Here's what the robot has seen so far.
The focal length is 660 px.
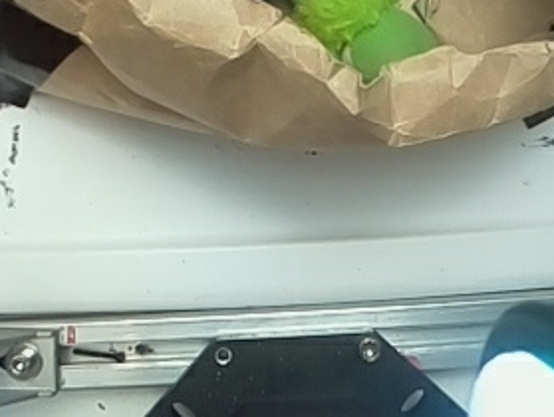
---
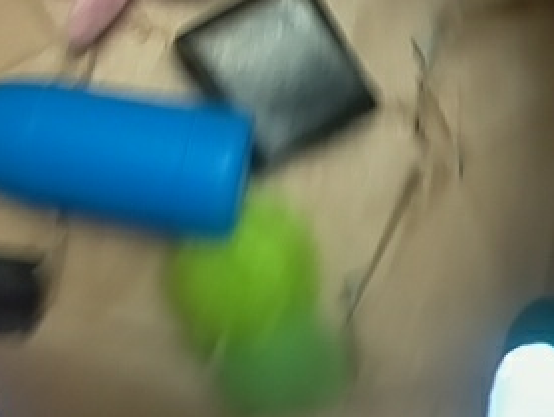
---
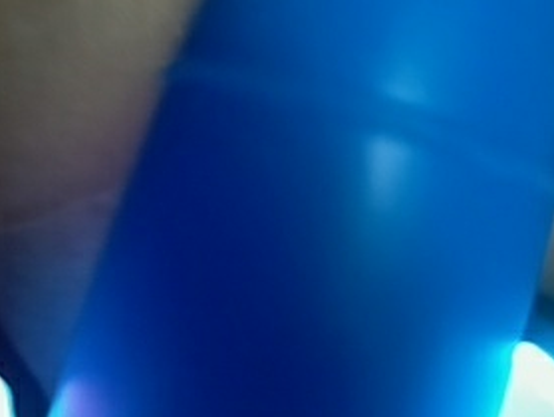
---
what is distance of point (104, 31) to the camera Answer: 95 millimetres
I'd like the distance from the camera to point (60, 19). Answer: 94 millimetres
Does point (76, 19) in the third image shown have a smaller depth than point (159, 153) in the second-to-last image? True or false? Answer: True
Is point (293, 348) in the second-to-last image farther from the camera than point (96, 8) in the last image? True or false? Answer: True
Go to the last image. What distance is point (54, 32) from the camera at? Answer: 94 millimetres
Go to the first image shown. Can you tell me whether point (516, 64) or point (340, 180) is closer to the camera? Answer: Point (516, 64)
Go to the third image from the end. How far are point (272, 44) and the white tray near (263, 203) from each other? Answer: 125 millimetres
